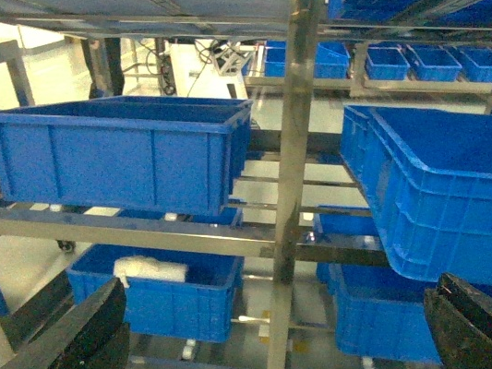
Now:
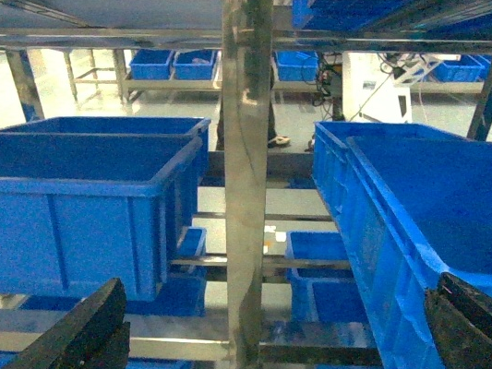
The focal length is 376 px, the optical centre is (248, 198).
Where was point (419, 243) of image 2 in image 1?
[412, 156]
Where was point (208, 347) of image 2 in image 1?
[258, 245]
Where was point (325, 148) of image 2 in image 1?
[351, 123]
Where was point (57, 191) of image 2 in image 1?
[159, 128]
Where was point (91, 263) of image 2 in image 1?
[176, 184]
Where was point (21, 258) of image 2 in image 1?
[125, 179]
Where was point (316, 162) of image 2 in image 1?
[343, 138]
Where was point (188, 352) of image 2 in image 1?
[243, 249]
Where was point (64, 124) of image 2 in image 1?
[129, 101]
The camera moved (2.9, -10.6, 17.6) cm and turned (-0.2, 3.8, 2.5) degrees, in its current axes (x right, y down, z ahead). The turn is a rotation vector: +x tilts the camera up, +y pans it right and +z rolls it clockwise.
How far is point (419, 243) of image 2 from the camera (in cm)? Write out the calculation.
Same point in image 1: (412, 156)
Lens distortion: small
Corrected for the turn = (412, 156) rotated by (0.2, -3.8, -2.5) degrees = (381, 149)
Shift in y = 149 − 243 = -94 px
Pixels from centre = 149 − 198 = -49 px
Depth = (focal length × move down − pixels from centre × move ahead) ÷ shift = (376 × (-10.6) − (-49) × 17.6) ÷ (-94) = (-3985.6 − (-862.4)) ÷ (-94) = -3123.2 ÷ (-94) = 33.2 cm
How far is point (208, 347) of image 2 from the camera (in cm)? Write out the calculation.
Same point in image 1: (258, 245)
Lens distortion: small
Corrected for the turn = (258, 245) rotated by (0.2, -3.8, -2.5) degrees = (235, 244)
Shift in y = 244 − 347 = -103 px
Pixels from centre = 244 − 198 = 46 px
Depth = (focal length × move down − pixels from centre × move ahead) ÷ shift = (376 × (-10.6) − 46 × 17.6) ÷ (-103) = (-3985.6 − 809.6) ÷ (-103) = -4795.2 ÷ (-103) = 46.6 cm
